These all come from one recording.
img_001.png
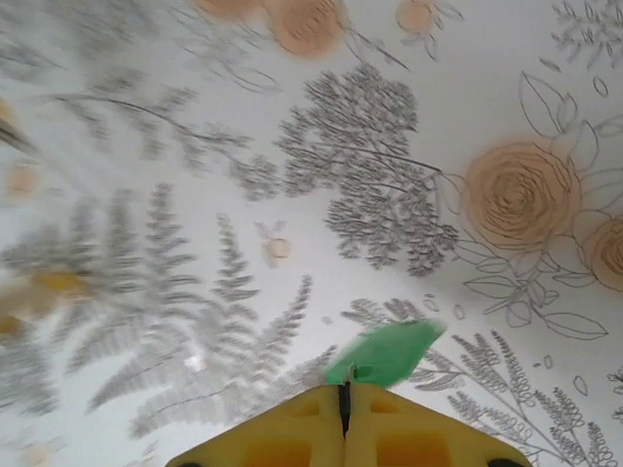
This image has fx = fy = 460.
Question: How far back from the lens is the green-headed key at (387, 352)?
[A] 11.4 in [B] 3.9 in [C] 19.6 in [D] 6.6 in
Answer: D

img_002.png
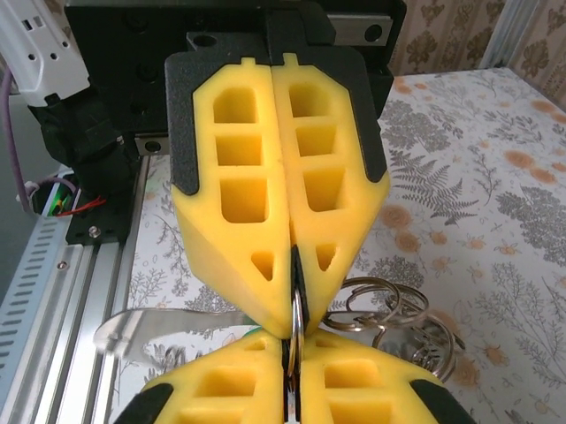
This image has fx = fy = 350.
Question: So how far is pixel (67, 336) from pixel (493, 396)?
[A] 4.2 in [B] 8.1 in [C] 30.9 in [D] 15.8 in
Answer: D

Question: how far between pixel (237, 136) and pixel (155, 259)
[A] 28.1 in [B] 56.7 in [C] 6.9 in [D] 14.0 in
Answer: D

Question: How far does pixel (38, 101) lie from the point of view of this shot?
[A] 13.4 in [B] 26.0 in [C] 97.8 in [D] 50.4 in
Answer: A

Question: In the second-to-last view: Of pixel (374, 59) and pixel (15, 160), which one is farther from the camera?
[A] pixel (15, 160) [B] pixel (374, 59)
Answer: A

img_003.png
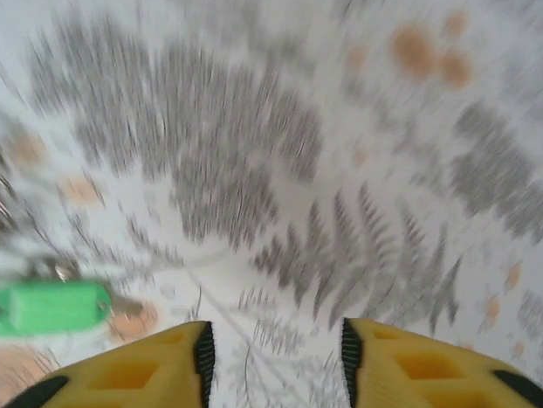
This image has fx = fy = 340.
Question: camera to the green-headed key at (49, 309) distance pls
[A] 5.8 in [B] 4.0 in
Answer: A

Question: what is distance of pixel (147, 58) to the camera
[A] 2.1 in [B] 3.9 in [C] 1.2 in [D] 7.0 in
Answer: D

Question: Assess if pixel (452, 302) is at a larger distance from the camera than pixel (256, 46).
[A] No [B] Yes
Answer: B

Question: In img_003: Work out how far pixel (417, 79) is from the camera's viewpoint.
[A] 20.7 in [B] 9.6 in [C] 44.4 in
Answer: B

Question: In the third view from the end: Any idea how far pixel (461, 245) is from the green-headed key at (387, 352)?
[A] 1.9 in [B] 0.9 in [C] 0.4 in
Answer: A

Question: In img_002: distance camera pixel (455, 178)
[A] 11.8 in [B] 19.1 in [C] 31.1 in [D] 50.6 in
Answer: B

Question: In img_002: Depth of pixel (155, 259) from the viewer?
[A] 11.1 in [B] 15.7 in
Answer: B

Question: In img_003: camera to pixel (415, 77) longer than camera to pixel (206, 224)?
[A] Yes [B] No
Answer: A

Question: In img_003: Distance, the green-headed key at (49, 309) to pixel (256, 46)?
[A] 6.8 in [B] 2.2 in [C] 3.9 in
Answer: A

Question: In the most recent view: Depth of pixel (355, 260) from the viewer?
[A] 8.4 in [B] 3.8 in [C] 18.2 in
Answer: A

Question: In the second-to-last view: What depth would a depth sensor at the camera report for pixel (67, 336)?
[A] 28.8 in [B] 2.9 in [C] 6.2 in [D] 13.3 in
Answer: D

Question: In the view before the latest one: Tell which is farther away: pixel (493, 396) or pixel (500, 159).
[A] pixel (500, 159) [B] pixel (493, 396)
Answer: A

